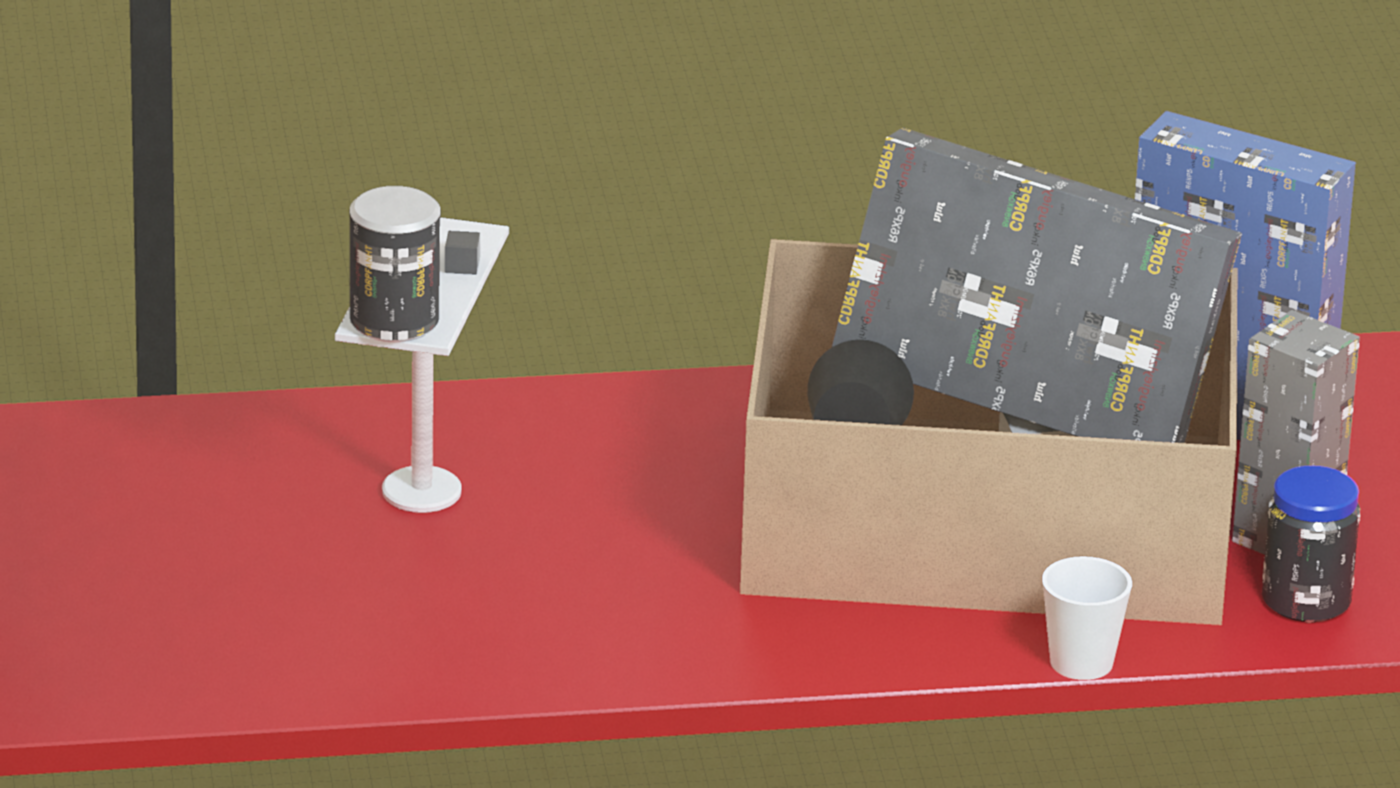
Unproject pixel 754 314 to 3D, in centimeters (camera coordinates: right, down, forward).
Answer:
(6.3, -9.3, 756.0)

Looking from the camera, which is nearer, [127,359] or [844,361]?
[844,361]

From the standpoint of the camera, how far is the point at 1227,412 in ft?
17.79

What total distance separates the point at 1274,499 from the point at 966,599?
0.27 meters

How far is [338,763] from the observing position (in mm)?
6742

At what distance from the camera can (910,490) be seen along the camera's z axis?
5341mm

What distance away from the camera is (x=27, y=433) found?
220.20 inches

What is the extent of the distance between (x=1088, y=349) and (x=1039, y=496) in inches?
6.86

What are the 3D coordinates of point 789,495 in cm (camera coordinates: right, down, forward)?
(7.4, 8.4, 535.3)

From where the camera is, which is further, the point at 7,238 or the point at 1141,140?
the point at 7,238

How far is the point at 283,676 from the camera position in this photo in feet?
17.32

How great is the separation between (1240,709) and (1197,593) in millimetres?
1523

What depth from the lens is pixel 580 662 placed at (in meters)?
5.31

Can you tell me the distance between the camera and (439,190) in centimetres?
779.2

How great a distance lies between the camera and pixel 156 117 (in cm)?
690.5

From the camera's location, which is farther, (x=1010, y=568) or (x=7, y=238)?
(x=7, y=238)

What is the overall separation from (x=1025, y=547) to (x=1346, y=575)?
0.27m
